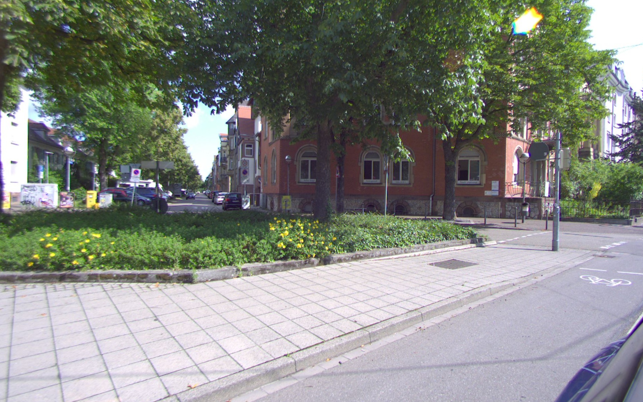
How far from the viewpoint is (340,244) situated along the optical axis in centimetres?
739

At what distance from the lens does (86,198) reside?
25062 mm

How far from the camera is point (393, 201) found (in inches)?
950

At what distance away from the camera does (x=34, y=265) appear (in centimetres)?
493

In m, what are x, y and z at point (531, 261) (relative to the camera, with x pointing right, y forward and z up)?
(5.16, 8.53, -1.43)

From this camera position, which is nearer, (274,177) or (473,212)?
(473,212)

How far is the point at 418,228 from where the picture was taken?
953cm

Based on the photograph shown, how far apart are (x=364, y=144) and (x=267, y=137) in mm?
12035

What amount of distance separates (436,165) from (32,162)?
1467 inches

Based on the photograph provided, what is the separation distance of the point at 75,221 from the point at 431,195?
68.2 ft

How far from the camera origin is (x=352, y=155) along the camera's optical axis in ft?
80.6

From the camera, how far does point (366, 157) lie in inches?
973

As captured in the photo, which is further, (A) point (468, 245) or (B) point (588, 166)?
(B) point (588, 166)

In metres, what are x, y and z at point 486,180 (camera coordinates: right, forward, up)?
(10.74, 22.47, 1.30)

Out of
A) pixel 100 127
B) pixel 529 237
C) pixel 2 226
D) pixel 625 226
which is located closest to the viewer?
pixel 2 226

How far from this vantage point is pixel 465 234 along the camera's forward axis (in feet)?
35.4

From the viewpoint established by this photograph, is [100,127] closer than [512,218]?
No

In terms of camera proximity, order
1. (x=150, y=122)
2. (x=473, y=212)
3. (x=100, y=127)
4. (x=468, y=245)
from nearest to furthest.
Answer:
(x=468, y=245)
(x=473, y=212)
(x=100, y=127)
(x=150, y=122)

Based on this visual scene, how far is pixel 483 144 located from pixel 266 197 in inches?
693

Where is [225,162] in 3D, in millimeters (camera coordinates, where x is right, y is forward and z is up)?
(-20869, 74057, 8002)

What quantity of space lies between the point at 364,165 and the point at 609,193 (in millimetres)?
16767

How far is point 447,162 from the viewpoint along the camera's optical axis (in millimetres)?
20152

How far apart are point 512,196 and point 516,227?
223 inches
